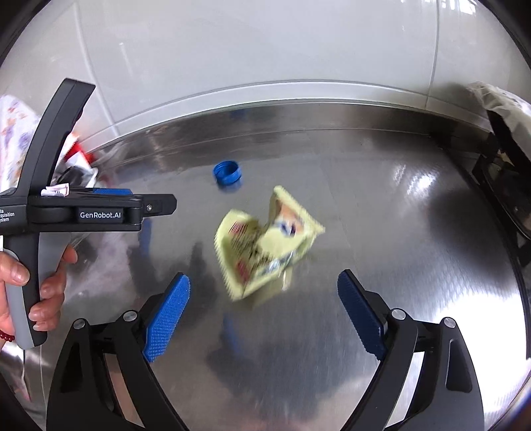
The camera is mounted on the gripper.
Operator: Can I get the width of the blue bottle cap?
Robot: 0.031 m.
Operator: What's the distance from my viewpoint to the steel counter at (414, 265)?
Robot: 0.149 m.
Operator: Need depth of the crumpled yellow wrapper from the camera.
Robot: 0.129 m.
